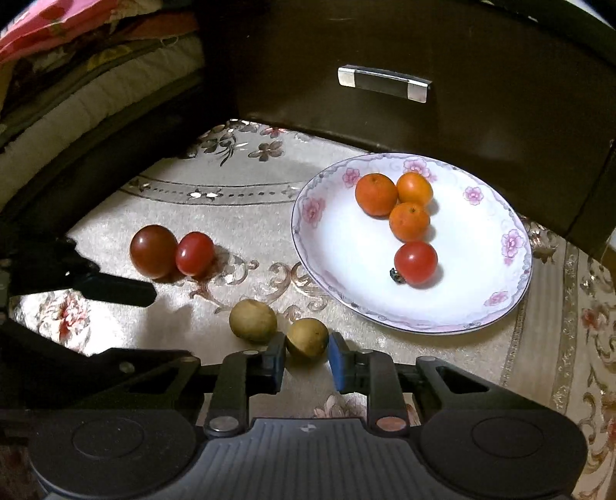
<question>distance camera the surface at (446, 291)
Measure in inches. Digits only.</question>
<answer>7.0</answer>
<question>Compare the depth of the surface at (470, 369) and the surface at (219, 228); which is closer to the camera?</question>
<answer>surface at (470, 369)</answer>
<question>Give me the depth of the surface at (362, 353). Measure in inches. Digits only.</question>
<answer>3.9</answer>
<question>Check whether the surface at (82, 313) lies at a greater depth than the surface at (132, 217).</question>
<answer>no</answer>
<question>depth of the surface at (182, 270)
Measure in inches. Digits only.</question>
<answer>7.7</answer>
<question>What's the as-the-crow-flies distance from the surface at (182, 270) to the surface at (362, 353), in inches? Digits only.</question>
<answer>6.0</answer>
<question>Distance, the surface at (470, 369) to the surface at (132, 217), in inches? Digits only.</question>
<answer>12.9</answer>
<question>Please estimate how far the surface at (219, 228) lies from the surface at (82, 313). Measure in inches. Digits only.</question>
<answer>5.8</answer>
